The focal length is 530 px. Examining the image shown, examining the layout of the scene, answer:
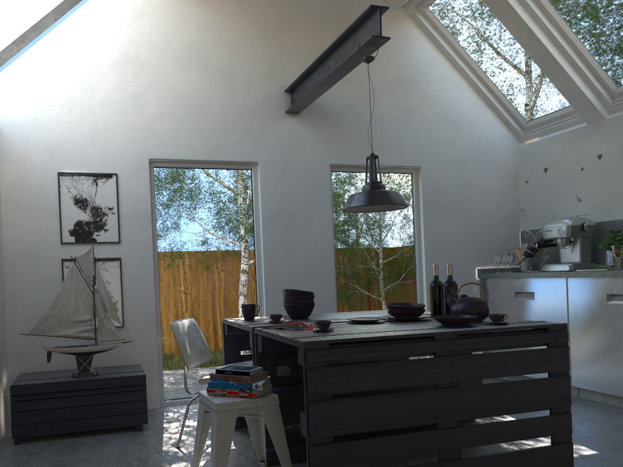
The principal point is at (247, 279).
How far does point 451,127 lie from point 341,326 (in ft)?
10.7

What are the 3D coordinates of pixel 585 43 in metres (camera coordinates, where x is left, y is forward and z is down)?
(-2.81, 4.38, -1.94)

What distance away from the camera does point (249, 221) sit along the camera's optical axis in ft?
15.9

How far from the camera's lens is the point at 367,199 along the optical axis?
336 centimetres

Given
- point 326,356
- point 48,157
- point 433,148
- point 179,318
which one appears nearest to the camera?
point 326,356

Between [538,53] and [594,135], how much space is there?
90 cm

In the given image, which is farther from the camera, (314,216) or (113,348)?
(314,216)

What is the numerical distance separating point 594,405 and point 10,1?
5.05 meters

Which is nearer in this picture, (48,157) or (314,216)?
(48,157)

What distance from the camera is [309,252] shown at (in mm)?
4915

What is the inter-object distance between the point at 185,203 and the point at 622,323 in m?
3.55

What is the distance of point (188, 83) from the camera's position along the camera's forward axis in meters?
4.62

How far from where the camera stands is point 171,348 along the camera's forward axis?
4649 millimetres

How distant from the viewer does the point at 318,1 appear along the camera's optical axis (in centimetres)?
496

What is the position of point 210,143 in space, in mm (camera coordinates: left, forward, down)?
(299, 4667, -1185)

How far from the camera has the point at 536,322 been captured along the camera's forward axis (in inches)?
115

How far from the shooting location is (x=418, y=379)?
2.55 metres

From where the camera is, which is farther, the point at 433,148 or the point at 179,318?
the point at 433,148

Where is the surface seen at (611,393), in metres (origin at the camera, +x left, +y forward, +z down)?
(-2.79, 4.08, 0.88)

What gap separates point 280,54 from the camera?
485cm

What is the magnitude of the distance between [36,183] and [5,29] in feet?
4.16

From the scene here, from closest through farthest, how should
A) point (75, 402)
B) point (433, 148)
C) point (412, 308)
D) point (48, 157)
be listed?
point (412, 308)
point (75, 402)
point (48, 157)
point (433, 148)

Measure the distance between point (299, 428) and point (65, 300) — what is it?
6.29 ft
